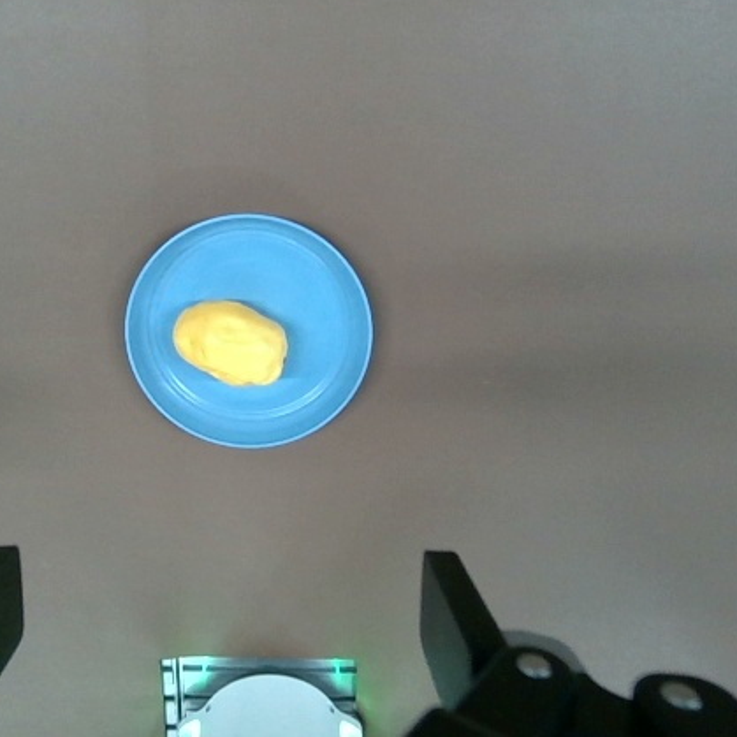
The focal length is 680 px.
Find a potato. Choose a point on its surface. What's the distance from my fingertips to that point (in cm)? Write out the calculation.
Where the fingertips would meet: pixel (228, 565), depth: about 16.4 cm
Potato: pixel (231, 342), depth: about 51.8 cm
Ahead = object depth - fingertip depth = 51.8 - 16.4 = 35.4 cm
Right of the fingertips: about -2.1 cm
Down from the fingertips: about -4.1 cm
Straight-line distance = sqrt(ahead^2 + right^2 + down^2) = sqrt(35.4^2 + (-2.1)^2 + (-4.1)^2) = 35.7 cm
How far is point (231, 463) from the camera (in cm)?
60.0
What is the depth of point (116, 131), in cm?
52.1
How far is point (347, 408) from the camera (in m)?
0.581
